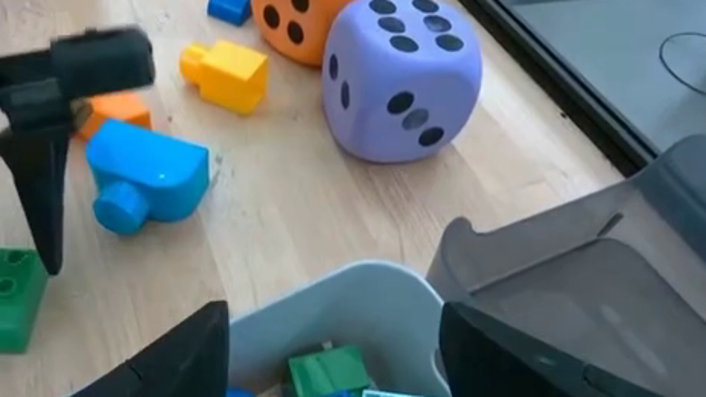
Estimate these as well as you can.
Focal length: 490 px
Which is closer to the gripper's fingertips, the blue block at (148,166) or the yellow block at (225,69)?
Answer: The blue block.
jaws left of the orange block at (131,107)?
Answer: No.
what vertical direction in the picture gets the gripper away from the orange block at (131,107), down or up?
Answer: Down.
